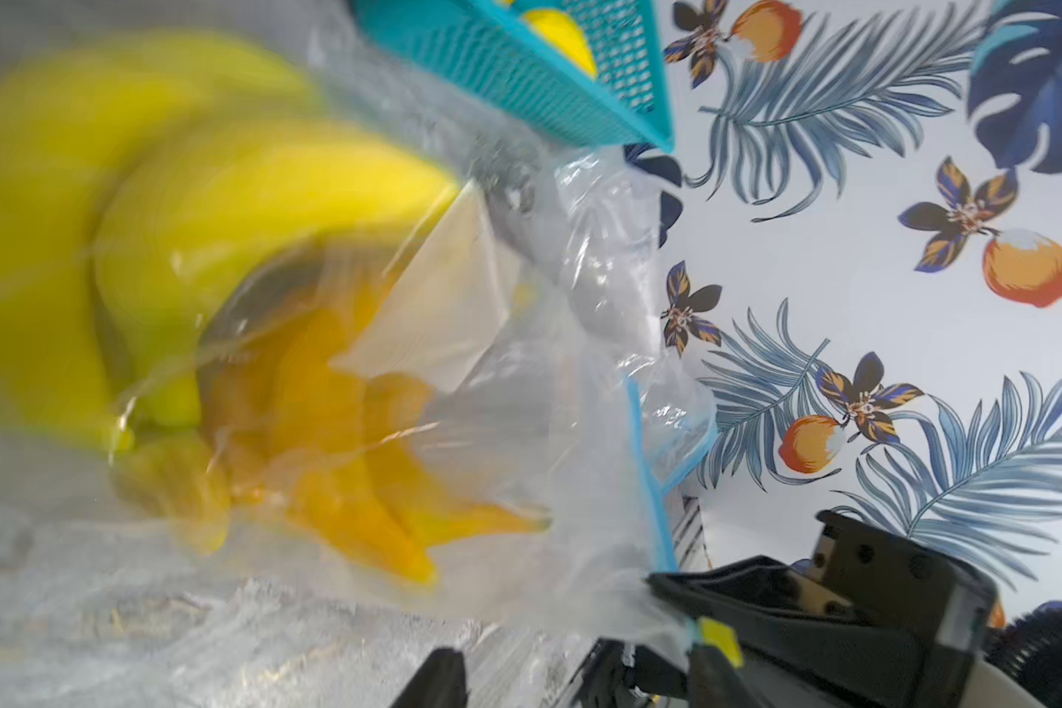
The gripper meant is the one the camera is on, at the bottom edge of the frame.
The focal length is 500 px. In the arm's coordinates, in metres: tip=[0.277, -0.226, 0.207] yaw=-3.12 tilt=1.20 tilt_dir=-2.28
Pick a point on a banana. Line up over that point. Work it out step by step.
Banana: pixel (3, 381)
Spot straight below the gripper: (146, 617)
Error right in the picture: about -0.056 m
Error up in the picture: about 0.072 m
Picture right, in the arm's axes = (cos(yaw), sin(yaw)) = (cos(-3.12), sin(-3.12)) = (-1.000, -0.022)
Picture up, in the arm's axes = (-sin(yaw), cos(yaw)) = (0.022, -1.000)
Move = error right * picture right + error up * picture up = -0.056 * (-1.000, -0.022) + 0.072 * (0.022, -1.000) = (0.058, -0.071) m
Target = tip + move = (0.277, -0.226) + (0.058, -0.071) = (0.335, -0.297) m
Distance to move = sqrt(0.058^2 + (-0.071)^2) = 0.092 m
Lined up before moving (within 0.02 m)? 0.092 >= 0.02, so no
